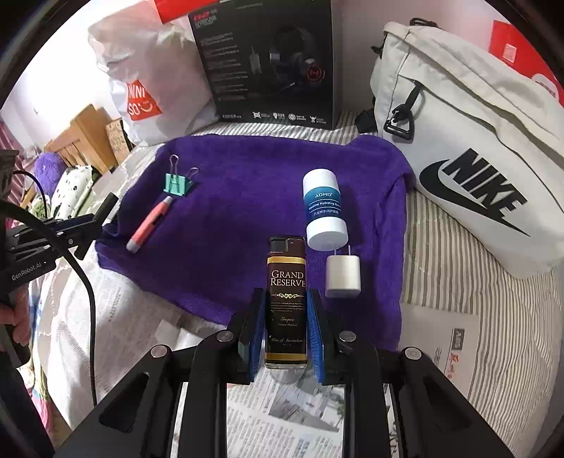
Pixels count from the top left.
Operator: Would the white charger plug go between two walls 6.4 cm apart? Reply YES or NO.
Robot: YES
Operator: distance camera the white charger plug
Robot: 16.1 cm
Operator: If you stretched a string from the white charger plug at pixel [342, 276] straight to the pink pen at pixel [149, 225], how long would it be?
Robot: 23.1 cm
